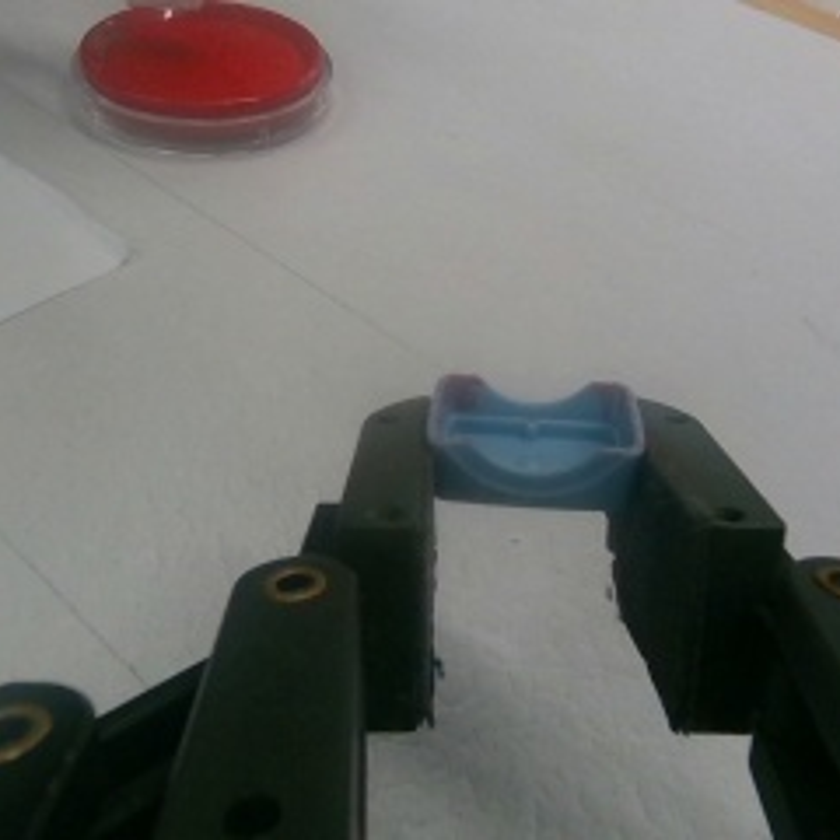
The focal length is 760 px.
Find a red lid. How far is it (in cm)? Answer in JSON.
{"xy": [215, 61], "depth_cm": 24.0}
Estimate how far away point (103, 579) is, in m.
0.137
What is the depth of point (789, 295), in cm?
21.7
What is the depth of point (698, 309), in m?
0.207
